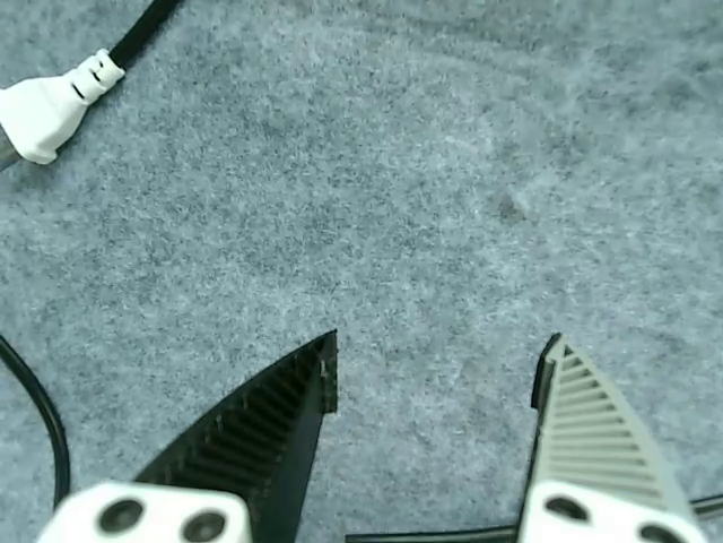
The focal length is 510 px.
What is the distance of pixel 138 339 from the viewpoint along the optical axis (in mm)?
161

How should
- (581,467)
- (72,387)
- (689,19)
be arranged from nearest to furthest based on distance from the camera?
1. (581,467)
2. (689,19)
3. (72,387)

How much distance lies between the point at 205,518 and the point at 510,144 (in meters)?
0.115

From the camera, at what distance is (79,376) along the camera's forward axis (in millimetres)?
165

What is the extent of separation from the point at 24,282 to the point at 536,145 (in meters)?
0.159

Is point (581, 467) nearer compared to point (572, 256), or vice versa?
point (581, 467)

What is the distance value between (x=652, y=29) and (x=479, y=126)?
48 mm

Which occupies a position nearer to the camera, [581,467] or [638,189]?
[581,467]

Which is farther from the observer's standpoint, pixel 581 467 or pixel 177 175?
pixel 177 175

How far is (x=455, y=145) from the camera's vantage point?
0.141m

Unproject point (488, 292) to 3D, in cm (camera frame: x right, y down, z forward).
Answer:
(3.9, 0.7, 14.7)

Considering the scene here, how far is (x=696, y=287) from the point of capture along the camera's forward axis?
141mm

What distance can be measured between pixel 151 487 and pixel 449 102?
114mm

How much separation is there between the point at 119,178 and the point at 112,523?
107 millimetres

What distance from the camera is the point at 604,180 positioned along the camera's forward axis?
0.454 ft

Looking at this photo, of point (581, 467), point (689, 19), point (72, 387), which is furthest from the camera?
point (72, 387)

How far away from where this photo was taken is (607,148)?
0.450 feet

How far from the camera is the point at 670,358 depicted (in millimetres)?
145

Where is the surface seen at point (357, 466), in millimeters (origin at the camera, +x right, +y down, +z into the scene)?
(1, 61, 159)

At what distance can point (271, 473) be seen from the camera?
0.287ft

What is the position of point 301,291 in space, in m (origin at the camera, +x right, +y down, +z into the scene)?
(-0.015, 0.007, 0.152)

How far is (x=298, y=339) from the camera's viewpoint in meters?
0.154
